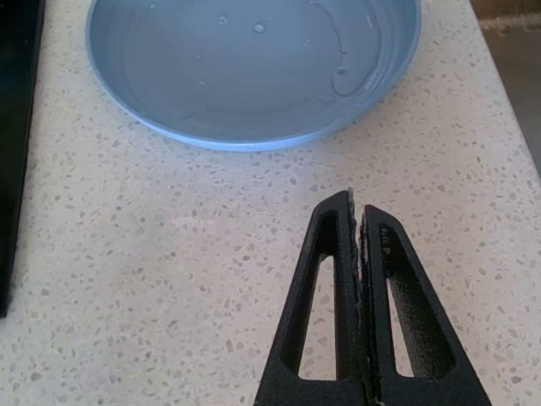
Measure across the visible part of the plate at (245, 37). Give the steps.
Physical size ≈ 20.2 cm
Opposite edges: (86, 37), (419, 37)
Size in the image = 419 - 86 = 333 px
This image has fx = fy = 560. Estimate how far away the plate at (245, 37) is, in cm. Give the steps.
Depth = focal length * physical size / size in the image = 560 * 20.2 / 333 = 34.0 cm
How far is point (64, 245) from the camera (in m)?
0.307
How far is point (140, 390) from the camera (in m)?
0.269
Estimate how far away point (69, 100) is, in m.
0.356
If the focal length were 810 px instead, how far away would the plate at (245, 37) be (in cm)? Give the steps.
Depth = focal length * physical size / size in the image = 810 * 20.2 / 333 = 49.1 cm
